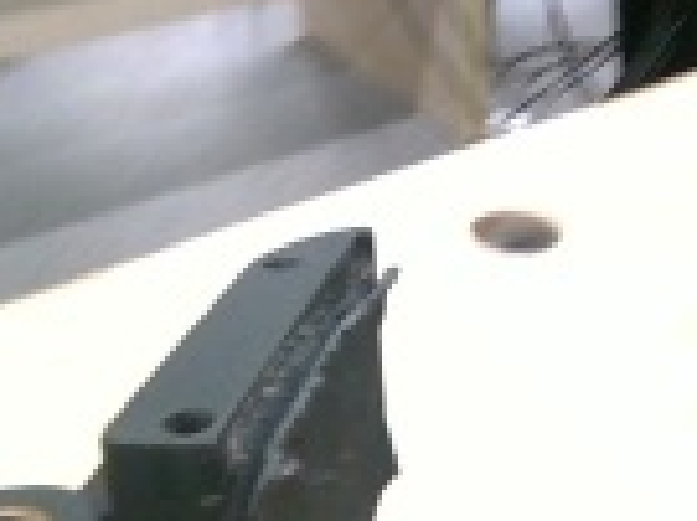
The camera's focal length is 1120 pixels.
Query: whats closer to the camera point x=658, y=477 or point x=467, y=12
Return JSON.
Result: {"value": "point x=658, y=477"}
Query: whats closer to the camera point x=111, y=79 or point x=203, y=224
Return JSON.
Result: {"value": "point x=203, y=224"}
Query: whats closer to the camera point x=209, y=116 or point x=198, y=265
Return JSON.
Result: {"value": "point x=198, y=265"}
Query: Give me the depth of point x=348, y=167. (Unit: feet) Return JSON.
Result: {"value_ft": 5.8}
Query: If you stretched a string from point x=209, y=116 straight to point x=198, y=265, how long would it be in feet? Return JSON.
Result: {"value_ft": 4.7}
